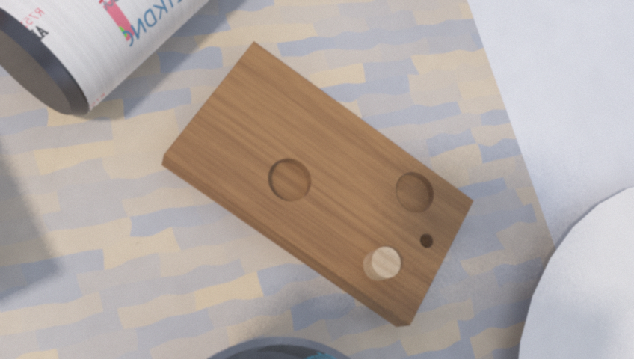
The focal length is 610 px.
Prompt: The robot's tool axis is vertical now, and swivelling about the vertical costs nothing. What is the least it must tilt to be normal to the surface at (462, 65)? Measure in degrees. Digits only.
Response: 0

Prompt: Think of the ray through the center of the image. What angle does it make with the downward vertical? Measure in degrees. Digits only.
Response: 24

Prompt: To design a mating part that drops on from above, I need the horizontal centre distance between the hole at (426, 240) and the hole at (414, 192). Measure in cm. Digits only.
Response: 2

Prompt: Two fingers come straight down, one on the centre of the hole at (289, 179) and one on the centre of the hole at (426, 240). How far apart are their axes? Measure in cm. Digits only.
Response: 7

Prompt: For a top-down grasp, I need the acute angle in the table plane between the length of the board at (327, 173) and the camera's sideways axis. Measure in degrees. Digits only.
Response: 32

